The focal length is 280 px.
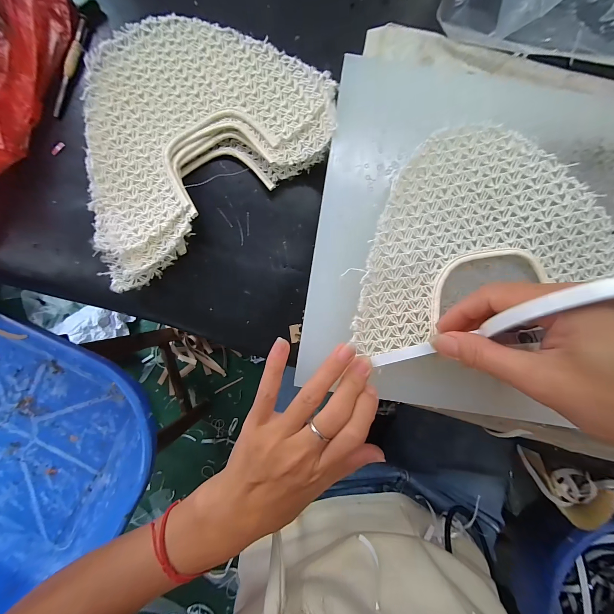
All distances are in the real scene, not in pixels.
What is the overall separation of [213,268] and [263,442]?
0.151 meters

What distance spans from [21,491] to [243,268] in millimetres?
631

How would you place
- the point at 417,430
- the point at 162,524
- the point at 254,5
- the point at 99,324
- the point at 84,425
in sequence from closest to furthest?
the point at 162,524
the point at 254,5
the point at 417,430
the point at 84,425
the point at 99,324

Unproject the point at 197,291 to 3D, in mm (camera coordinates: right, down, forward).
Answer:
(-98, -14, 249)

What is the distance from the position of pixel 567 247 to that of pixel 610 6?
0.199 m

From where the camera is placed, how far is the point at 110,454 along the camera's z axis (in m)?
0.493

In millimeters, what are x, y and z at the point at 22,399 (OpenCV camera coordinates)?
(-510, 164, 500)

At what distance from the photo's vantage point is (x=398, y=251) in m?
0.200

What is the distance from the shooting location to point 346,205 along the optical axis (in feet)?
0.699

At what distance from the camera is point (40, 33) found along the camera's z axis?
0.788 feet

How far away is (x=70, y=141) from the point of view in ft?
0.841

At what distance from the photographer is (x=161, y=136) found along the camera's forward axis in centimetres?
24.0

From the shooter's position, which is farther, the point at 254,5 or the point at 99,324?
the point at 99,324

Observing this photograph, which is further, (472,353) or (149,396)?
(149,396)

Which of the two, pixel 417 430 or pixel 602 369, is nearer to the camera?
pixel 602 369

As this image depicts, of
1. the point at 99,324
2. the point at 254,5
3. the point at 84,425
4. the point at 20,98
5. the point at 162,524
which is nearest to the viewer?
the point at 162,524

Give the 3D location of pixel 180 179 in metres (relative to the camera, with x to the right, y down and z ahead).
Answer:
(-0.109, -0.111, 0.239)

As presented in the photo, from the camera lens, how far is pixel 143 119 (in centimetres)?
24.0

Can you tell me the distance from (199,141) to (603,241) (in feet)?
1.087

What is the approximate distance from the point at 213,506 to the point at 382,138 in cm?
29.3

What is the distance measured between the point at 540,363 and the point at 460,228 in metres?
0.114

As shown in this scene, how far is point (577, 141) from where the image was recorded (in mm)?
217

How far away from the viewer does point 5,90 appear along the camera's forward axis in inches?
9.20
